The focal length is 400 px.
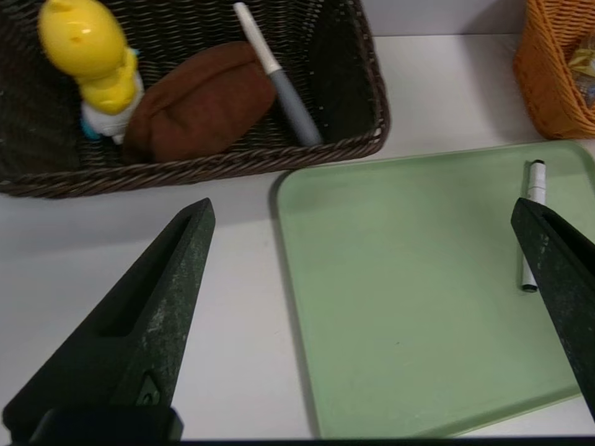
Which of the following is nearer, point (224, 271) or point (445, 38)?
point (224, 271)

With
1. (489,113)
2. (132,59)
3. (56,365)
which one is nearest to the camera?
(56,365)

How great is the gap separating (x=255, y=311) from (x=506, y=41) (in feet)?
1.54

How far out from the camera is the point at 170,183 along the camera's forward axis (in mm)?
301

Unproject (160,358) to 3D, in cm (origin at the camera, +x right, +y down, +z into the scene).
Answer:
(-2.8, 2.7, 8.3)

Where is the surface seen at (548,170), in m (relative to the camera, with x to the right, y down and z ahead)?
(0.297, -0.062, 0.446)

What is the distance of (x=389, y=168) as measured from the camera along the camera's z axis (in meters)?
0.42

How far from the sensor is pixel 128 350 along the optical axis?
7.3cm

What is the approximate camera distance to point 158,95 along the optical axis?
314 millimetres

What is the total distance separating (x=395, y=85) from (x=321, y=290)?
0.26m

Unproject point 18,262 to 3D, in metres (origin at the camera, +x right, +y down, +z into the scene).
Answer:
(-0.234, 0.033, 0.355)

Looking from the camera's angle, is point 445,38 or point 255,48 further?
point 445,38

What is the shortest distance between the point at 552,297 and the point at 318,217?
0.30m

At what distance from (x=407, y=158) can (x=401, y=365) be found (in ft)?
0.68

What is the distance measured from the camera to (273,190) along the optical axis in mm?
401

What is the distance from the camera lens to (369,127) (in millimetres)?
331

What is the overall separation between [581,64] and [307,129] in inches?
13.18

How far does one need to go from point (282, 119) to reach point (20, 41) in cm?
22.6

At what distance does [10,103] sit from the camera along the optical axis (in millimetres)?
311

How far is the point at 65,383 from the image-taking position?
6.8cm

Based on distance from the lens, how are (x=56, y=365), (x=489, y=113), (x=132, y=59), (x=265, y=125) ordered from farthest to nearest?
(x=489, y=113) → (x=265, y=125) → (x=132, y=59) → (x=56, y=365)

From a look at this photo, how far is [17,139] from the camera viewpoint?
0.30 metres

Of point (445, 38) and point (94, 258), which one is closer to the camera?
point (94, 258)
